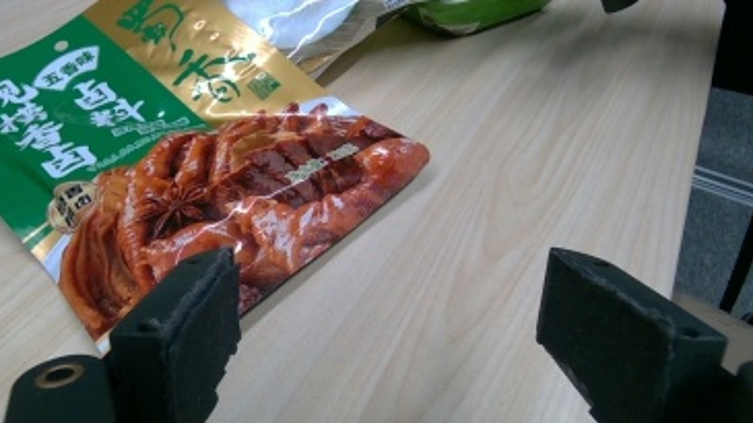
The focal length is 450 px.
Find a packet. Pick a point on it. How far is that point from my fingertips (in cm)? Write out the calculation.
Where the fingertips would meet: pixel (389, 277), depth ≈ 11.4 cm
Packet: pixel (149, 141), depth ≈ 21.7 cm
Forward = object depth - fingertip depth = 21.7 - 11.4 = 10.3 cm
Right of the fingertips ≈ -10.8 cm
Down from the fingertips ≈ -5.9 cm
Distance = √(forward² + right² + down²) = √(10.3² + (-10.8)² + (-5.9)²) = 16.0 cm
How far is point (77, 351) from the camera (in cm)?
16.3
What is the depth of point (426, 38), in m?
0.307
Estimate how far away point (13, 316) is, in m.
0.172
